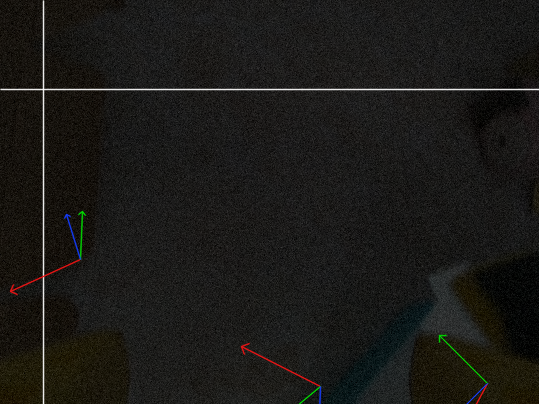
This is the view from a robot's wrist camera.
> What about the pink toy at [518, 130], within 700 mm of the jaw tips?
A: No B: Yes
B: Yes
